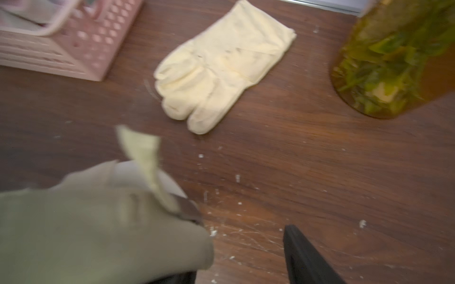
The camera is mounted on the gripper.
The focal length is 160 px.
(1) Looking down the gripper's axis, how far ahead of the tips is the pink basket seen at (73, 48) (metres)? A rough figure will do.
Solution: The pink basket seen at (73, 48) is 0.17 metres ahead.
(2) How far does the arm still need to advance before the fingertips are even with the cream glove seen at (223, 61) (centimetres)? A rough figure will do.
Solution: The cream glove seen at (223, 61) is 24 centimetres ahead.
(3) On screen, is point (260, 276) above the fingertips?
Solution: No.
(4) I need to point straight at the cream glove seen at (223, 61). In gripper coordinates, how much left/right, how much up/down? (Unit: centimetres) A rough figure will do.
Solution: To center the cream glove seen at (223, 61) on the tool axis, the gripper moves 2 centimetres left and 8 centimetres up.
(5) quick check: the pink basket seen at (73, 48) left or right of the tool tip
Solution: The answer is left.
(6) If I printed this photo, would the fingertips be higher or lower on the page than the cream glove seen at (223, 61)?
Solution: In the photo, the fingertips appear lower than the cream glove seen at (223, 61).
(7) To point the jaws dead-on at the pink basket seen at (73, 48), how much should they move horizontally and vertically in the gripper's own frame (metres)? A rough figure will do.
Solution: The sideways and vertical offset from the gripper's axis to the pink basket seen at (73, 48) is 0.21 metres left and 0.10 metres up.
